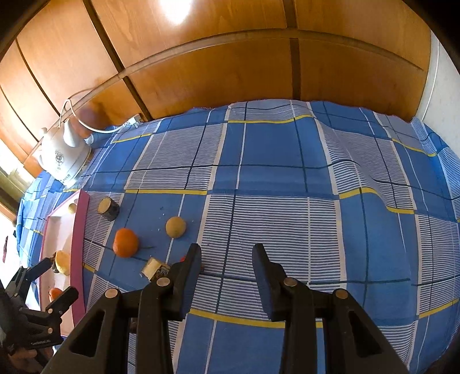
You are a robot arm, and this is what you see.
1. What's the actual width across the pale round fruit at [176, 226]? No need to be exact.
About 3 centimetres across.
2. Estimate the camera's range to the cloth at [348, 196]. No need to be exact.
The cloth at [348, 196] sits about 18 centimetres away.
